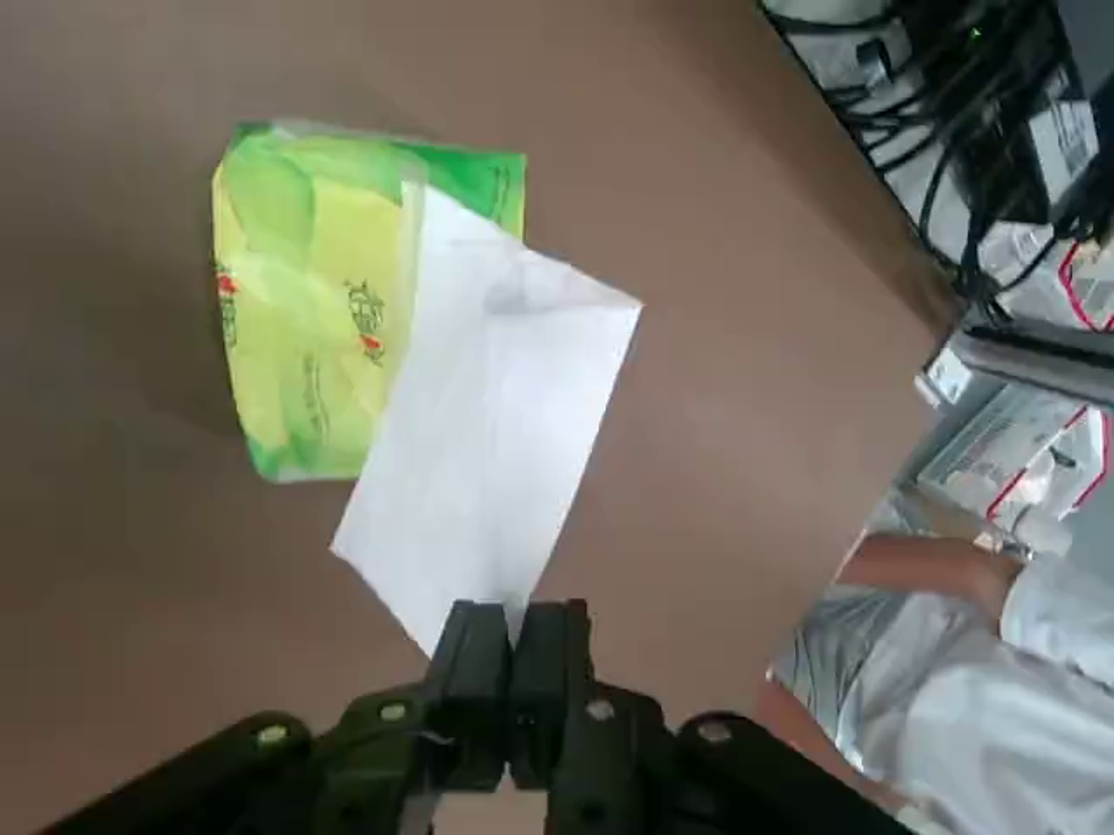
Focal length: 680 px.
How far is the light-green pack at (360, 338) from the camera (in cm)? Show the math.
Real size ≈ 12.3 cm
Edge pixels: (352, 478), (372, 136)
Size in the image = √((372 - 352)² + (478 - 136)²) = 343 px
Depth = focal length · real size / size in the image = 680 · 12.3 / 343 = 24.4 cm
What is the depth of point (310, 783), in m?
0.089
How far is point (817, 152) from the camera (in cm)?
39.2
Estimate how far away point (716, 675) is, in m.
0.508
